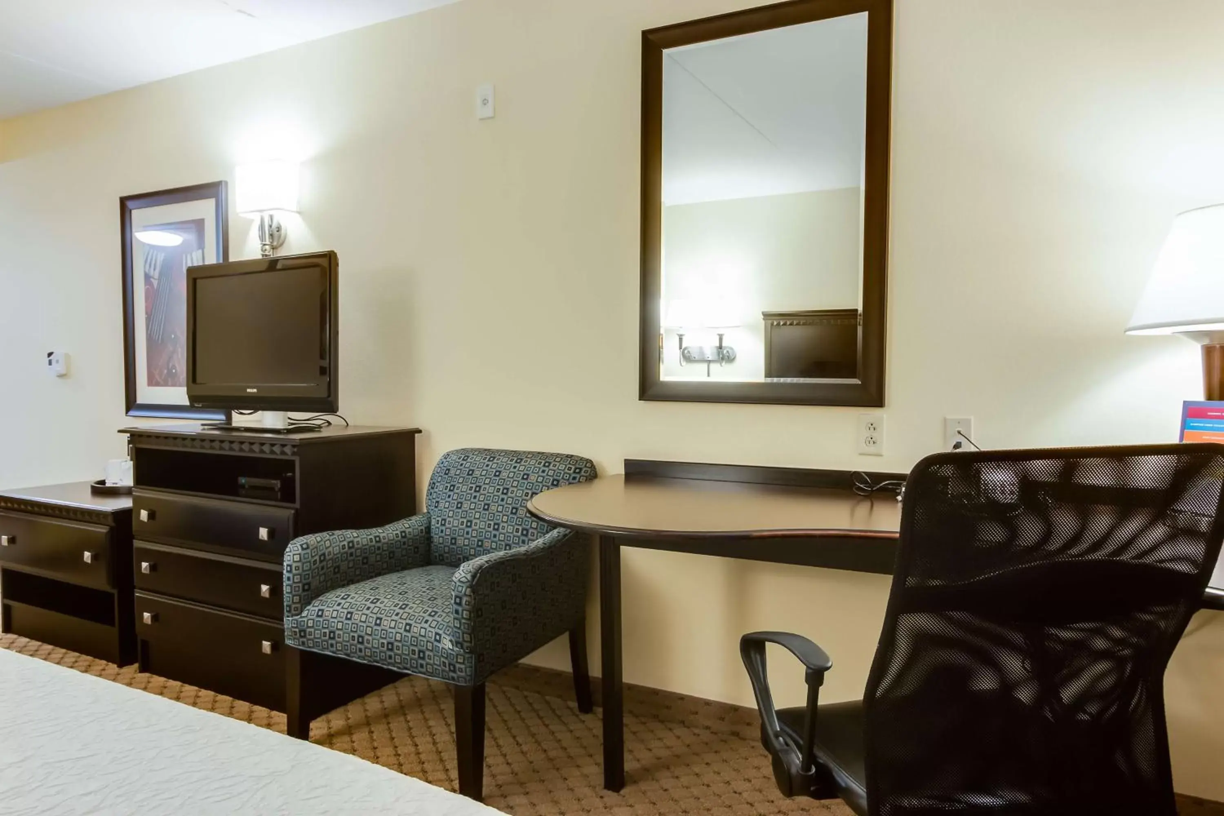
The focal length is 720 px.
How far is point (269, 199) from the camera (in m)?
2.81
